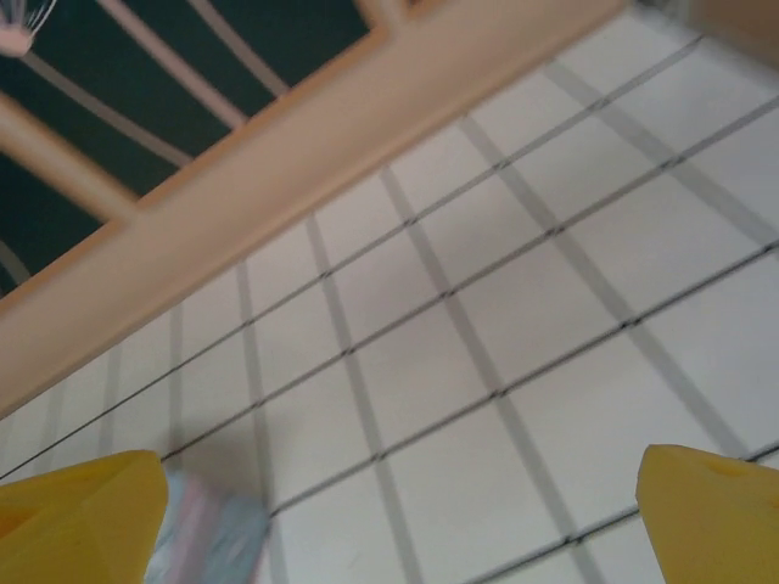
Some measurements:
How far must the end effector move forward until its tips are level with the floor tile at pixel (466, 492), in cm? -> 15.4 cm
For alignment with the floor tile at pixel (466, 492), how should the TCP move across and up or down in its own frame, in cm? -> right 4.8 cm, then down 18.0 cm
